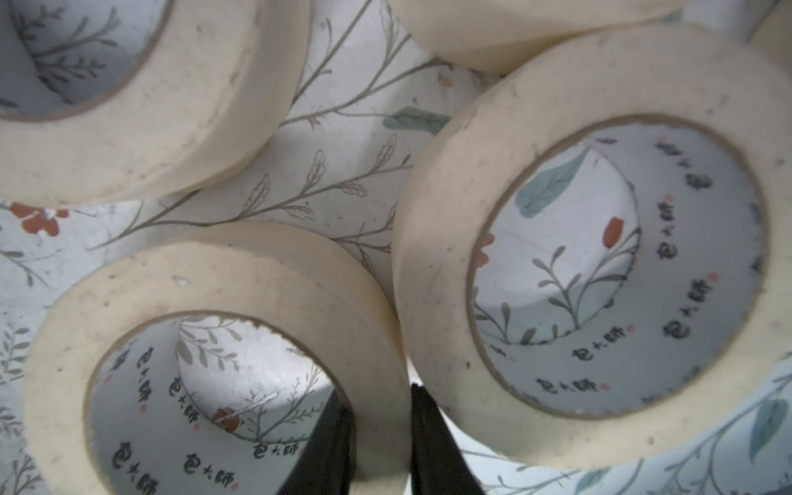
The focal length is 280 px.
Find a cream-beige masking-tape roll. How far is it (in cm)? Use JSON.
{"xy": [592, 231], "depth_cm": 11.0}
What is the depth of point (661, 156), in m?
0.084
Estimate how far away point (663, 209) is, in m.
0.098
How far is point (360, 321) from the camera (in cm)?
7.2
